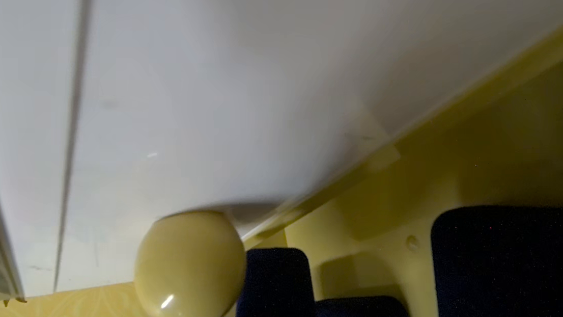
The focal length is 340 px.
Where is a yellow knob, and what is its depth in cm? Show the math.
Location: (189, 271)
Edge pixels: (135, 271), (245, 271)
Size in the image = 245 - 135 = 110 px
Actual size: about 2.9 cm
Distance = focal length * actual size / size in the image = 340 * 2.9 / 110 = 9.0 cm
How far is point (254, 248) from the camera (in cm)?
11.2
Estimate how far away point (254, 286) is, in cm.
9.8
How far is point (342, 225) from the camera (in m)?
0.187
